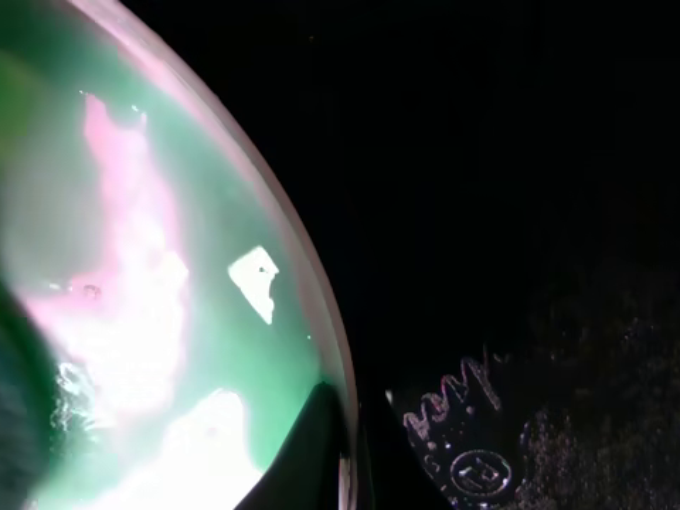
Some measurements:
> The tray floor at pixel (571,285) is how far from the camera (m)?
From the lens, the tray floor at pixel (571,285) is about 0.088 metres away.
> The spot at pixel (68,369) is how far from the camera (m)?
From the lens, the spot at pixel (68,369) is about 0.110 metres away.
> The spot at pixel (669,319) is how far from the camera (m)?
From the lens, the spot at pixel (669,319) is about 0.088 metres away.
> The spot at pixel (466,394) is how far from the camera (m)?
From the lens, the spot at pixel (466,394) is about 0.099 metres away.
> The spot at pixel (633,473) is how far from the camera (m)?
From the lens, the spot at pixel (633,473) is about 0.100 metres away.
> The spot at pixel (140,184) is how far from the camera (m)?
From the lens, the spot at pixel (140,184) is about 0.091 metres away.
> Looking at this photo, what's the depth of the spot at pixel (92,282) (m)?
Measured from the camera, the spot at pixel (92,282) is 0.100 metres away.
